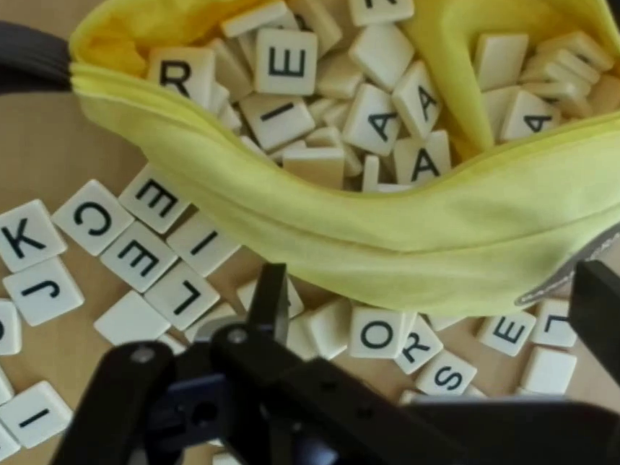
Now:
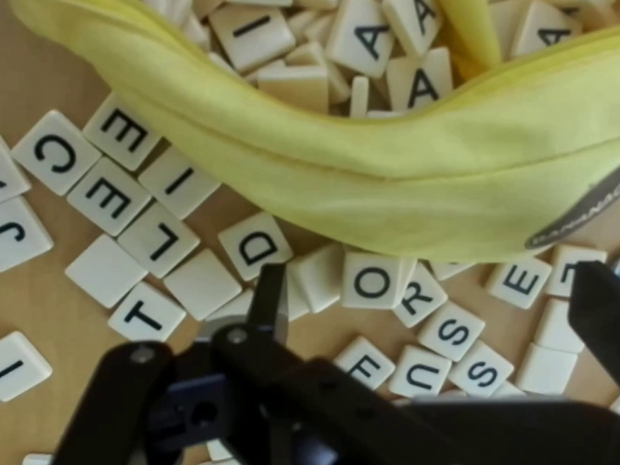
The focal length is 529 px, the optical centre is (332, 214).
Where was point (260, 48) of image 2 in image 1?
[284, 131]
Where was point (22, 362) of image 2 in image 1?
[48, 410]
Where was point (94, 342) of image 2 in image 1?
hidden
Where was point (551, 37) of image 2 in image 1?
[535, 122]
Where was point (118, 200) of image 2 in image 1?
[147, 260]
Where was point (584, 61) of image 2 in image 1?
[564, 148]
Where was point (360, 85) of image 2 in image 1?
[371, 164]
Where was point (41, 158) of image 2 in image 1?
[79, 222]
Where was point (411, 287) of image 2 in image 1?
[410, 337]
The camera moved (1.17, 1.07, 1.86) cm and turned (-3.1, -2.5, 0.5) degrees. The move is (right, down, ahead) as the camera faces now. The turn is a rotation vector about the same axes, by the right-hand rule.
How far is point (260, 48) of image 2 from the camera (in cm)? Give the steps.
In image 1: (284, 131)
Lens distortion: small
Without the rotation = (284, 131) rotated by (3.1, 2.5, -0.5) degrees = (306, 102)
Shift in y = 102 - 48 = 54 px
Pixels from centre = 102 - 214 = -112 px
Depth = (focal length * move down - pixels from centre * move ahead) / shift = (529 * 1.07 - (-112) * 1.86) / 54 = (566.03 - (-208.32)) / 54 = 774.35 / 54 = 14.3 cm
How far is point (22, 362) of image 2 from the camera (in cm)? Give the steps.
In image 1: (48, 410)
Lens distortion: small
Without the rotation = (48, 410) rotated by (3.1, 2.5, -0.5) degrees = (83, 376)
Shift in x = 83 - 22 = 61 px
Pixels from centre = 83 - 332 = -249 px
Depth = (focal length * move right - pixels from centre * move ahead) / shift = (529 * 1.17 - (-249) * 1.86) / 61 = (618.93 - (-463.14)) / 61 = 1082.07 / 61 = 17.7 cm
